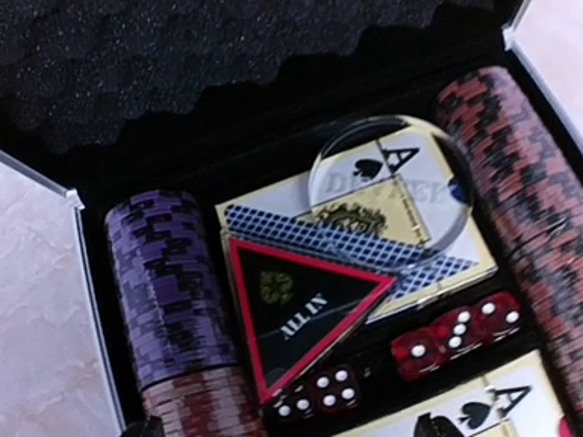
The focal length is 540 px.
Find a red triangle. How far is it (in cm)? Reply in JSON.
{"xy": [288, 337], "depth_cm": 17.3}
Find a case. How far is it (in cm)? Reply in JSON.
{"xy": [247, 135], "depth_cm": 20.6}
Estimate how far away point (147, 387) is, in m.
0.167
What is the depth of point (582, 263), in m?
0.157
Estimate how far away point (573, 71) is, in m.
0.241
